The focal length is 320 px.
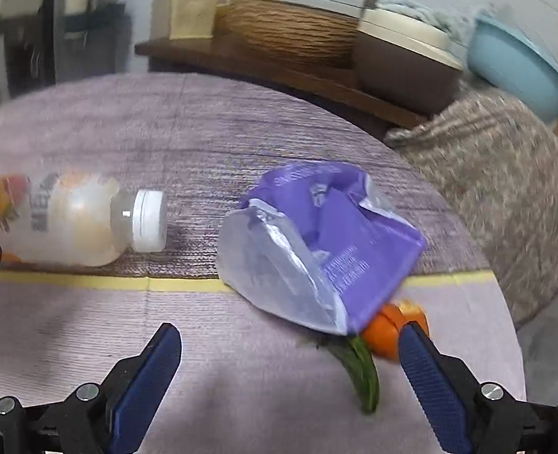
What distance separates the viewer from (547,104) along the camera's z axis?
19.84 inches

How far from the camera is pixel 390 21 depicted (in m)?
0.51

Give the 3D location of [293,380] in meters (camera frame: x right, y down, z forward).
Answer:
(0.008, 0.086, 0.167)

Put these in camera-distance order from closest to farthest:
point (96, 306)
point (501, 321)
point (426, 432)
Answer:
1. point (426, 432)
2. point (96, 306)
3. point (501, 321)

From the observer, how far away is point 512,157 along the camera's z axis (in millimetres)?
533

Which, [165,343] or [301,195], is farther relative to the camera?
[301,195]

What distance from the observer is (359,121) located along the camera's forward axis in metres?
0.67

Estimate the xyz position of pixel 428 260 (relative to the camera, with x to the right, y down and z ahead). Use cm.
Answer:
(12.9, 2.9, 25.8)

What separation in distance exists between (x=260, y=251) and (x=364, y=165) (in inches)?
9.36

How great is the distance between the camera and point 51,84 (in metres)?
0.69

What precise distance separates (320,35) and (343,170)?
1.817 ft

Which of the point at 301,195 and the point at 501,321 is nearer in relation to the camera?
the point at 301,195

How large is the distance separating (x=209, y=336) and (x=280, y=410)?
6.0cm

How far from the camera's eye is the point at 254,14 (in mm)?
632

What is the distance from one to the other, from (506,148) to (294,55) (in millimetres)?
513

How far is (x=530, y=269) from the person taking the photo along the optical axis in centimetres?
62.5

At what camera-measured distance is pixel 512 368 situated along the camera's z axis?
18.5 cm

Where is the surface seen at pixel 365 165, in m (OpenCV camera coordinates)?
(0.099, -0.071, 0.358)

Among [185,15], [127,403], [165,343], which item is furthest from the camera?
[185,15]

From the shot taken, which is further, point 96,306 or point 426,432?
point 96,306

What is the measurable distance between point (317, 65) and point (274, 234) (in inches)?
26.85

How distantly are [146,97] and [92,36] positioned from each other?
563 mm

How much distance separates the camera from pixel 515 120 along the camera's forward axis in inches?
19.55
